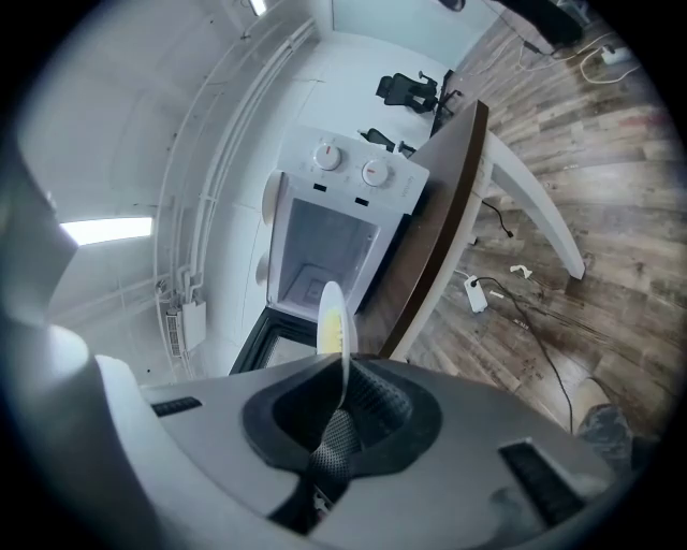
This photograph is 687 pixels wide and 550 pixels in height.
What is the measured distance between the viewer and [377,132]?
1.44m

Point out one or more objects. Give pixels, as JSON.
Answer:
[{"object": "plate", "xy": [333, 313]}]

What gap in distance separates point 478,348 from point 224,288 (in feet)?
10.71

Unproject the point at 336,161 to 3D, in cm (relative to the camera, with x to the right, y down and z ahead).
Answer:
(-1.2, -15.9, 20.4)

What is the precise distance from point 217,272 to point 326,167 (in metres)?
3.02

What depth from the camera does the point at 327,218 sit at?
53.2 cm

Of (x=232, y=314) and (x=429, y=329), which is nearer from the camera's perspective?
(x=429, y=329)

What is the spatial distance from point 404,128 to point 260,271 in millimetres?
2860

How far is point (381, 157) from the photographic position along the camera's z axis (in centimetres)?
20.5

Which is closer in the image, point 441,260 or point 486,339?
point 441,260

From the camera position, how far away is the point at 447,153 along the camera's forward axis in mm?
199

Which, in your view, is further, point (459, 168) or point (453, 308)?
point (453, 308)

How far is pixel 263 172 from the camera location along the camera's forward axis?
78.60 inches

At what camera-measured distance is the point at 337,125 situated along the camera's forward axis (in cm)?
183.5

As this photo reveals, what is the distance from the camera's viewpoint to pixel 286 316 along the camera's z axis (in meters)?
0.40

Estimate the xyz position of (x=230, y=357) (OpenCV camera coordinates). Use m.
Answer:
(-2.420, 1.776, 2.757)

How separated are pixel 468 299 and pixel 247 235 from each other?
8.945 feet

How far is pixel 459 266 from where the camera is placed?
0.99 metres
